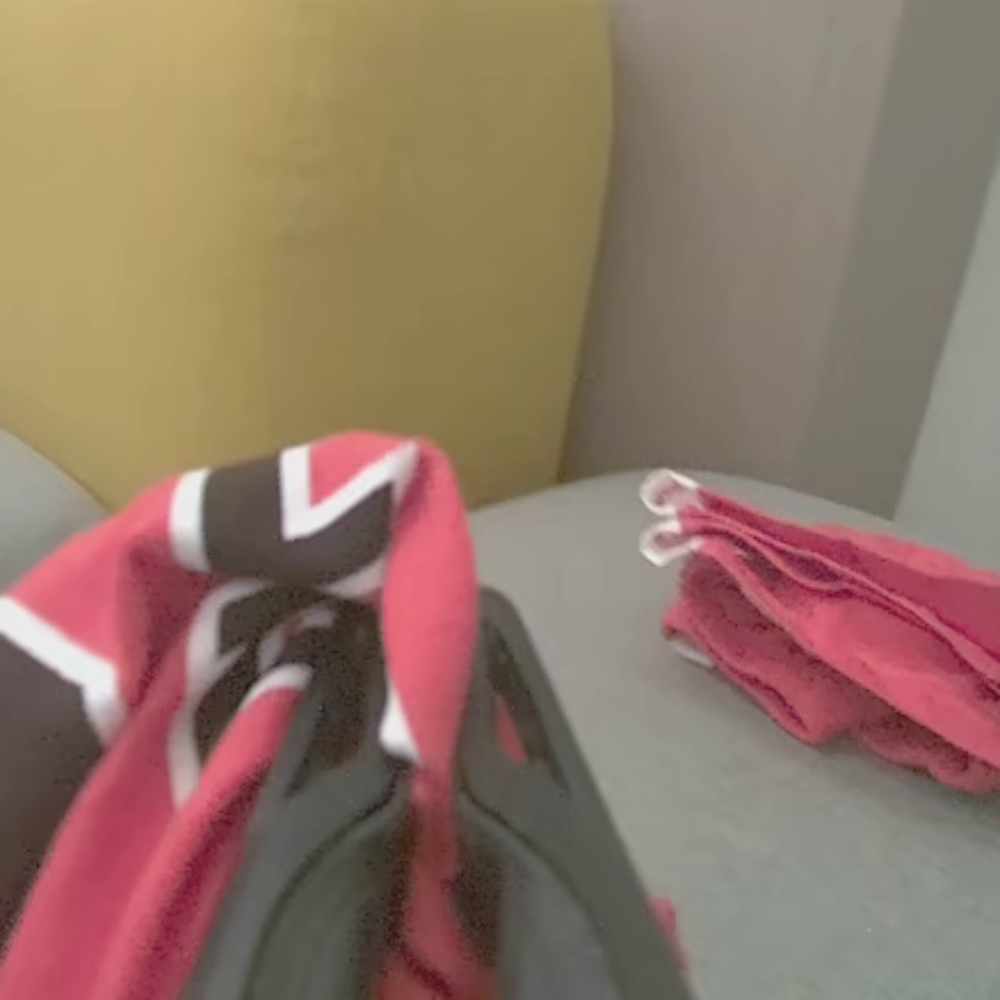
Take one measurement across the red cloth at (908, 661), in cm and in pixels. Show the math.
Physical size: about 7.2 cm
Endpoints: (880, 755), (941, 554)
Size in the image = sqrt((941 - 880)^2 + (755 - 554)^2) = 210 px
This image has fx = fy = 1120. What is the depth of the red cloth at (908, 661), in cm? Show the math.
Distance = focal length * physical size / size in the image = 1120 * 7.2 / 210 = 38.4 cm
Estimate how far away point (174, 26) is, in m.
0.58
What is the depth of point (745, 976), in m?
0.28
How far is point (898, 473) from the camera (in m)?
0.90
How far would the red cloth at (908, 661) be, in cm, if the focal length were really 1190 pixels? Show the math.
Distance = focal length * physical size / size in the image = 1190 * 7.2 / 210 = 40.8 cm
